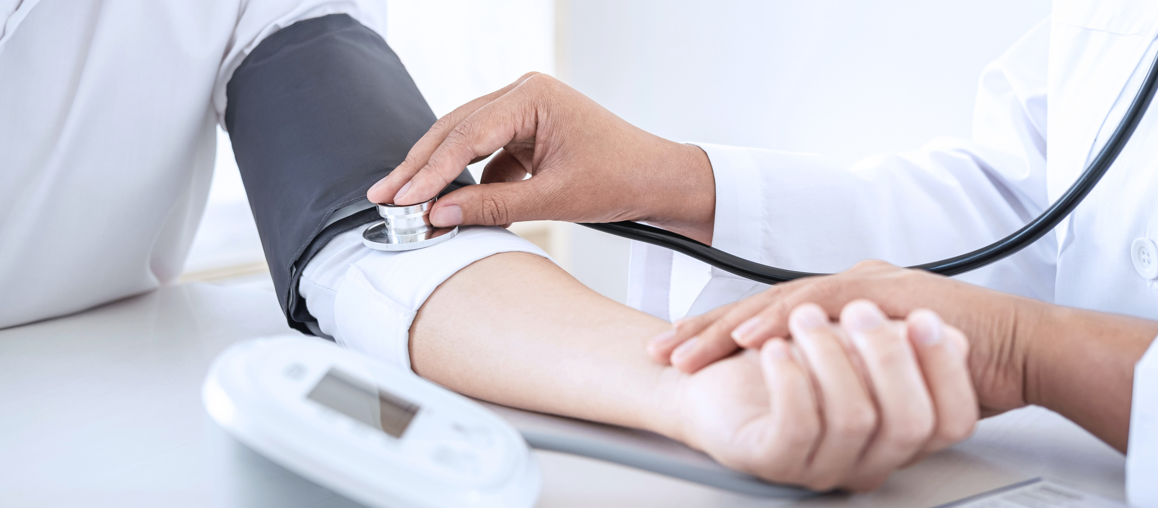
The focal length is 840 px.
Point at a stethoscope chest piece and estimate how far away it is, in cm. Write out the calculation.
Location: (405, 228)
Edge pixels: (363, 232), (456, 226)
Apparent size = √((456 - 363)² + (232 - 226)²) = 93 px
Actual size ≈ 4.5 cm
Depth = focal length · actual size / apparent size = 840 · 4.5 / 93 = 40.6 cm
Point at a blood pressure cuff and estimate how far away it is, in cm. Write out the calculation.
Location: (320, 139)
Edge pixels: (289, 324), (345, 17)
Apparent size = √((345 - 289)² + (324 - 17)²) = 312 px
Actual size ≈ 16.6 cm
Depth = focal length · actual size / apparent size = 840 · 16.6 / 312 = 44.7 cm
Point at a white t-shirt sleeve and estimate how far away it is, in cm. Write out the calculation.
Location: (391, 286)
Edge pixels: (311, 314), (525, 240)
Apparent size = √((525 - 311)² + (314 - 240)²) = 226 px
Actual size ≈ 10.5 cm
Depth = focal length · actual size / apparent size = 840 · 10.5 / 226 = 39.0 cm
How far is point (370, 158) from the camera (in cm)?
42.4
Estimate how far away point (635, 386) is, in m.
0.32
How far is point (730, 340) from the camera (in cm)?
30.8
